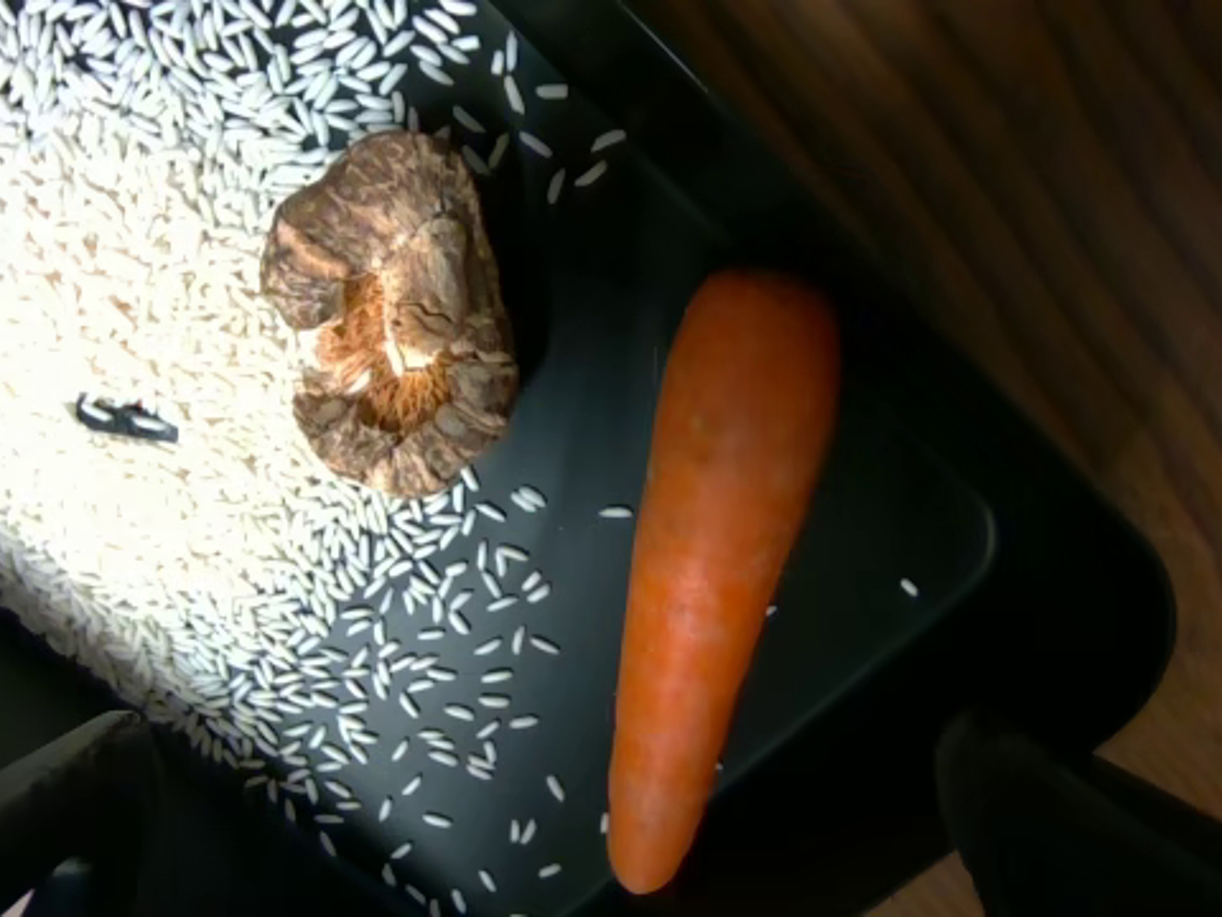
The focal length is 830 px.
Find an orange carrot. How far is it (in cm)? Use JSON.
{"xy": [711, 561], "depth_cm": 14.4}
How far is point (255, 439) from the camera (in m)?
0.176
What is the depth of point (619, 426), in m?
0.171
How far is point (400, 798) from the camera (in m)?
0.198
